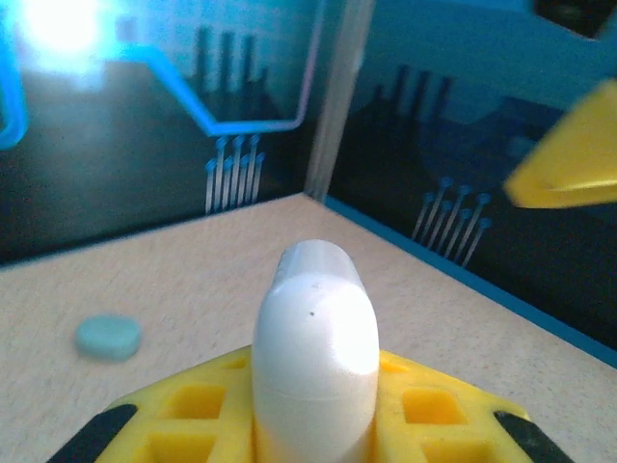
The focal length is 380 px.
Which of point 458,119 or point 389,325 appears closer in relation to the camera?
point 389,325

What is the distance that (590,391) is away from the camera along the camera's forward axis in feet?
1.530

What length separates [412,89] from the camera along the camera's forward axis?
67.8 centimetres

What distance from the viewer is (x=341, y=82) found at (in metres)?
0.746

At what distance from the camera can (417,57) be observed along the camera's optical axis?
2.152 ft

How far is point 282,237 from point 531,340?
1.340ft

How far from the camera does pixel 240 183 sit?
0.714 m

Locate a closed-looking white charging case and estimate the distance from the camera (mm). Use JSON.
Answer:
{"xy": [314, 358], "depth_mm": 53}

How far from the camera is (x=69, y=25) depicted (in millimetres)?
413

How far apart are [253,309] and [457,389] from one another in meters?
0.428

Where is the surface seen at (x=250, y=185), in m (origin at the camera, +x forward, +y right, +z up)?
(0.734, -0.114, 0.088)

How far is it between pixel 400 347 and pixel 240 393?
1.438ft

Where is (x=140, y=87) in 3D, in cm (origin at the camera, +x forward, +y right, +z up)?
(49.8, -22.5, 19.2)

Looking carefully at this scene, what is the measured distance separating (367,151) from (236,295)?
43.2 cm

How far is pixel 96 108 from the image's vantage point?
471 mm

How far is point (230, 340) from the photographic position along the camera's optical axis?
1.391 feet

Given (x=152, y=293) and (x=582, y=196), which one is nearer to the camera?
(x=582, y=196)

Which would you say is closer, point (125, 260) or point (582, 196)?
point (582, 196)
